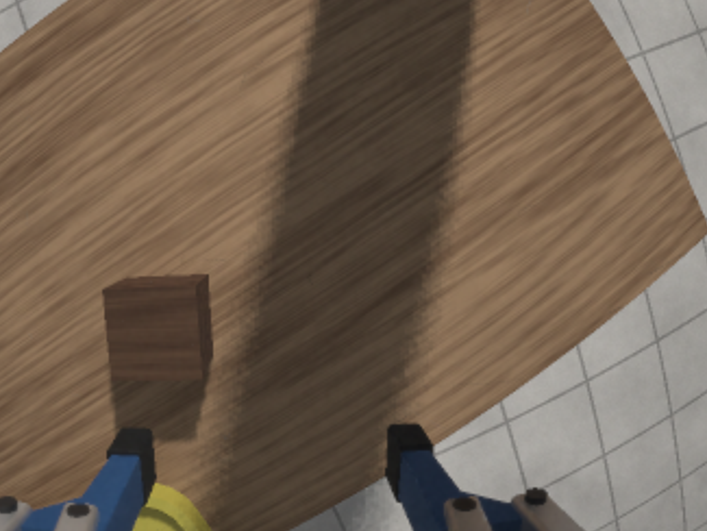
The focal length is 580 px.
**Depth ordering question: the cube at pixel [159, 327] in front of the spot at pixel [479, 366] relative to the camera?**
yep

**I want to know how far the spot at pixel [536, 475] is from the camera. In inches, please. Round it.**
12

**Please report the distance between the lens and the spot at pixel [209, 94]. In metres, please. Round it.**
0.27

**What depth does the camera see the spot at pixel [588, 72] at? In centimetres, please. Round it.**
29

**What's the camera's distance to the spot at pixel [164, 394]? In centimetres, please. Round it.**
28

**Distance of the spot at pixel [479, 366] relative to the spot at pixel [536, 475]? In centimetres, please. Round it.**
8

